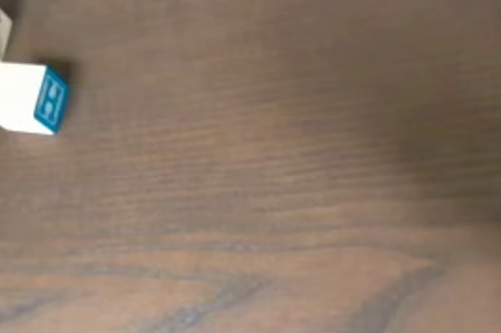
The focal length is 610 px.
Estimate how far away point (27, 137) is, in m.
0.344
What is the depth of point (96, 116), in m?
0.340
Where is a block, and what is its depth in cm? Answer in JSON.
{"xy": [23, 105], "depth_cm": 31.7}
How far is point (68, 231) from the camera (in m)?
0.318
